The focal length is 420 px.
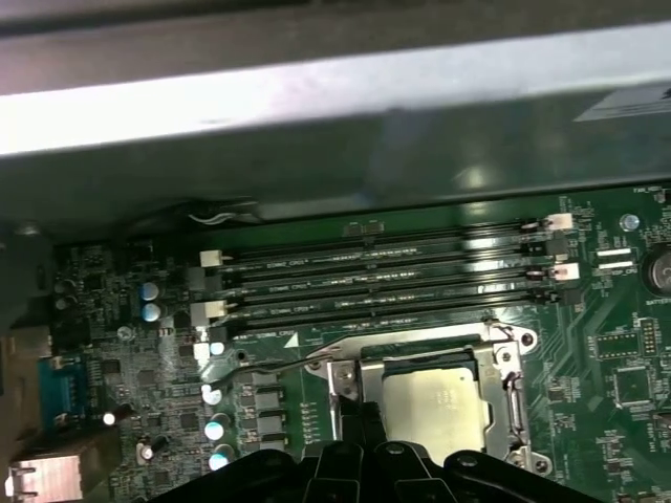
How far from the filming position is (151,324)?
0.18 meters

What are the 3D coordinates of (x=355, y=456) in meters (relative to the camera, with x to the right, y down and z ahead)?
(0.005, 0.051, 0.104)

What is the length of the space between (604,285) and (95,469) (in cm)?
22.8

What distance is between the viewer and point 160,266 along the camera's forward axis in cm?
18.4

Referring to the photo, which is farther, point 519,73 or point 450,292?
point 450,292

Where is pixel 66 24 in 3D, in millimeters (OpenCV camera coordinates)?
(-23, -20, 35)

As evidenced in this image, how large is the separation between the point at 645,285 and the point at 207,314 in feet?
0.62

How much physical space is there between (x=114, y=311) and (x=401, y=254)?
13.0 cm

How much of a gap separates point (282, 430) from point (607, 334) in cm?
14.9

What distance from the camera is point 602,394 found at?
0.18 metres

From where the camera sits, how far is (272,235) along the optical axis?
0.18 meters

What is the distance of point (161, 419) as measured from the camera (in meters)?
0.18

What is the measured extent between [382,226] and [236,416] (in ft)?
0.34

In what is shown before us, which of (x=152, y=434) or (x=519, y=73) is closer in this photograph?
(x=519, y=73)

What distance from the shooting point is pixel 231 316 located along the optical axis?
17.9 cm

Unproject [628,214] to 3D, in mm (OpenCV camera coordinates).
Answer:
(131, -19, 184)

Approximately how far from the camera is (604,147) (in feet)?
0.38

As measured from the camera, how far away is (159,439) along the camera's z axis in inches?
7.08

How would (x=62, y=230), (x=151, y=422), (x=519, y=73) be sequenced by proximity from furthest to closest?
(x=151, y=422), (x=62, y=230), (x=519, y=73)

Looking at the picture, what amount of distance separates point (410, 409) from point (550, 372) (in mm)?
66

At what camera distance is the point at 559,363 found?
7.17 inches

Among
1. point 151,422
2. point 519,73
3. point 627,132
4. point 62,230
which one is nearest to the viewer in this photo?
point 519,73

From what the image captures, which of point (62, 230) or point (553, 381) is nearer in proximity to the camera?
point (62, 230)
